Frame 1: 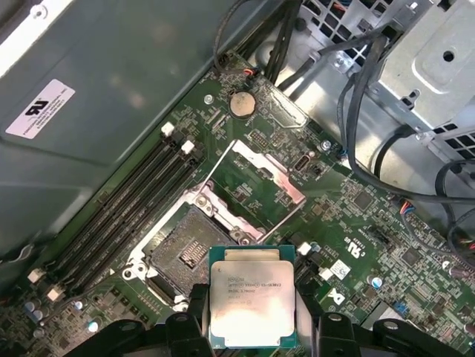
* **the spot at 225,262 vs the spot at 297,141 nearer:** spot at 225,262
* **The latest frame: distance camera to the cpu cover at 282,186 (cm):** 23
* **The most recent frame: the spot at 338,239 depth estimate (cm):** 23
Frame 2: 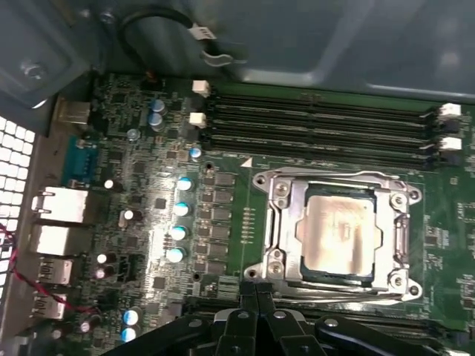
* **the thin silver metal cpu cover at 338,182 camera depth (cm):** 18
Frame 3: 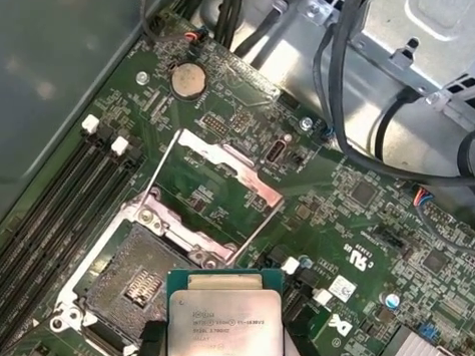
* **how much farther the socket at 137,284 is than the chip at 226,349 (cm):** 8
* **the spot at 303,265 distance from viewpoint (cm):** 23
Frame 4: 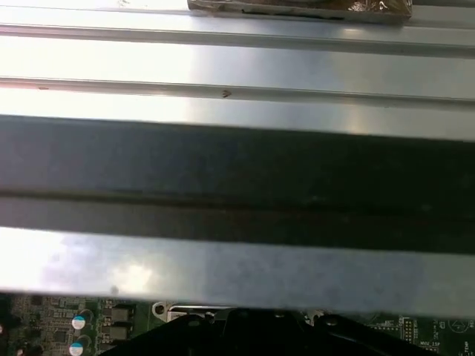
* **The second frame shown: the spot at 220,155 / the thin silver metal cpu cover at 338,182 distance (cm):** 7
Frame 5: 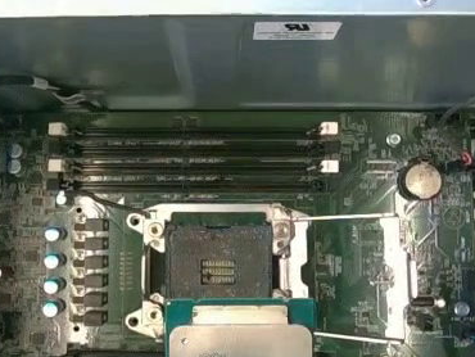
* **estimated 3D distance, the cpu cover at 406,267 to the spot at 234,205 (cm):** 10
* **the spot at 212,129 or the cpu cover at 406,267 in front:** cpu cover at 406,267
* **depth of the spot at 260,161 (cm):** 29
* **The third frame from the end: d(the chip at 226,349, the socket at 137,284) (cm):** 9
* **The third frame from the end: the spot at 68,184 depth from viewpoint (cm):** 23
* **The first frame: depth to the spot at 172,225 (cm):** 23
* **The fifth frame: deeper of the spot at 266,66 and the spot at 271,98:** spot at 271,98
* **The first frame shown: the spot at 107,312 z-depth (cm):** 23
